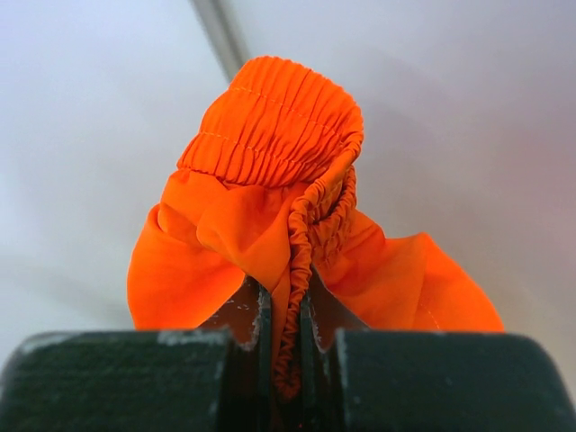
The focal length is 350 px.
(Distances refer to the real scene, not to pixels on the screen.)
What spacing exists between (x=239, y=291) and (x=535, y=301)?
35.8 cm

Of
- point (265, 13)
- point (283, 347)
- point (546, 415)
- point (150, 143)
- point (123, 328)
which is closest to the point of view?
point (546, 415)

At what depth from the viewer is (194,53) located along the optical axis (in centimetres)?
38.3

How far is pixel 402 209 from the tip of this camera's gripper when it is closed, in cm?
24.8

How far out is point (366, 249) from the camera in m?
0.172

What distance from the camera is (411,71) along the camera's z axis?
0.285 meters

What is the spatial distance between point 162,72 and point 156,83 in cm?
1.4

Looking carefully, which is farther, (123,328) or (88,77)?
(123,328)

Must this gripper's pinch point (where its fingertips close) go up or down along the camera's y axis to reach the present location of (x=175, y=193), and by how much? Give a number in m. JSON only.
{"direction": "up", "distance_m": 0.029}

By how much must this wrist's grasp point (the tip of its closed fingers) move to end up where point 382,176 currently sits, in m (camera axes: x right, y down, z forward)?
(0.094, -0.063, 0.206)

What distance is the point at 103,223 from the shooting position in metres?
0.450

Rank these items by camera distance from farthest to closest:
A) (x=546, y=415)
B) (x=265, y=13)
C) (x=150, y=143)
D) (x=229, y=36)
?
(x=150, y=143)
(x=229, y=36)
(x=265, y=13)
(x=546, y=415)

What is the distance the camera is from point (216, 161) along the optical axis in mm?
134

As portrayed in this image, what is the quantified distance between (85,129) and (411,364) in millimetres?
414

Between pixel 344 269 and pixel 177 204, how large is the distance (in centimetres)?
7.9

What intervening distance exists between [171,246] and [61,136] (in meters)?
0.302

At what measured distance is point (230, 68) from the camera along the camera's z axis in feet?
1.306

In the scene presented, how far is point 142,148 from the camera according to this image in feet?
1.371

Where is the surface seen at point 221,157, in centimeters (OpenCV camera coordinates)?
(-2.7, -2.4, 13.4)

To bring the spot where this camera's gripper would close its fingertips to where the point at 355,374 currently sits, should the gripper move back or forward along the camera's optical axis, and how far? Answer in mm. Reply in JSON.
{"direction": "back", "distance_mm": 115}

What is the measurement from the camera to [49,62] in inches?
12.17

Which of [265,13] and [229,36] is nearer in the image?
[265,13]

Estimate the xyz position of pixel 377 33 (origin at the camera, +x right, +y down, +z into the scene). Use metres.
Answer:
(0.069, -0.149, 0.280)

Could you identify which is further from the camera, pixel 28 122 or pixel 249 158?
pixel 28 122

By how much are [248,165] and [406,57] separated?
21.3 cm

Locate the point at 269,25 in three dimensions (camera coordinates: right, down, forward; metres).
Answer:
(-0.020, -0.177, 0.320)

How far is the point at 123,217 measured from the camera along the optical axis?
18.28 inches
